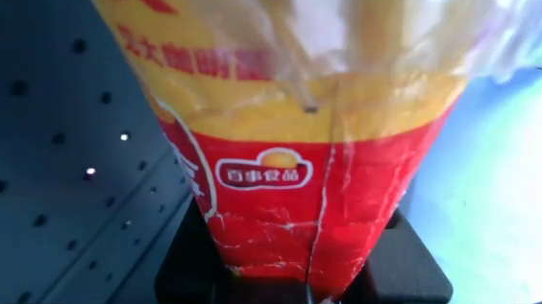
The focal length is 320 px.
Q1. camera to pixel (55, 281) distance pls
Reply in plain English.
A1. Looking through the camera, pixel (55, 281) is about 132 mm away.

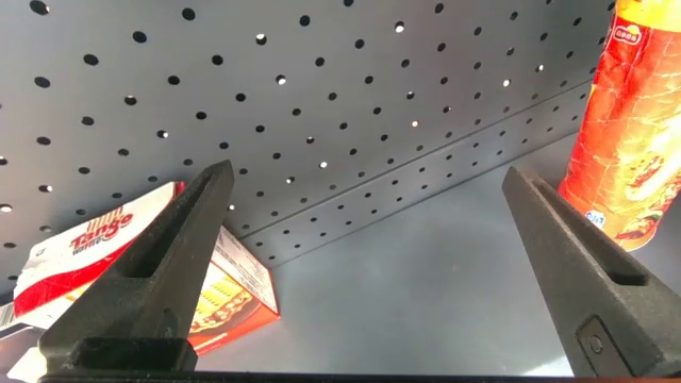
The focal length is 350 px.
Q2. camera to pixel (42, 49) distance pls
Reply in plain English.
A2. Looking through the camera, pixel (42, 49) is about 150 mm away.

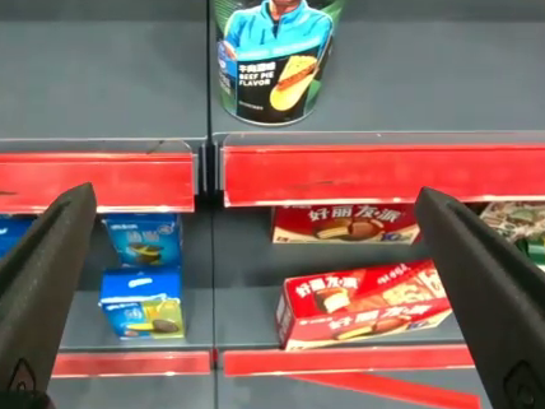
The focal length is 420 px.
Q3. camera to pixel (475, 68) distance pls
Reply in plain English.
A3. Looking through the camera, pixel (475, 68) is about 311 mm away.

